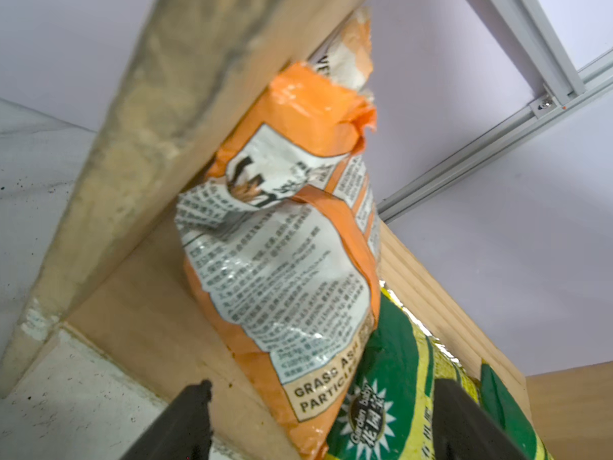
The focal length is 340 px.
Is the spot at pixel 492,358 located more distant from the camera compared to the orange-and-white fertilizer bag located at 285,265?
Yes.
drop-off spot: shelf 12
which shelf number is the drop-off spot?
shelf 12
Of the spot at pixel 283,138 and the spot at pixel 576,309, which lies nearer to the camera?
The spot at pixel 283,138.
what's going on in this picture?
a tilted view of an orange and white plastic bag covered in small print, sitting next to a green and yellow bag on a wooden shelf, with dark gripper tips at the bottom edge.
The spot at pixel 544,62 is how far from the orange-and-white fertilizer bag located at 285,265, in centimetres?
41.4 cm.
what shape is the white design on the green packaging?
like a flower or starburst
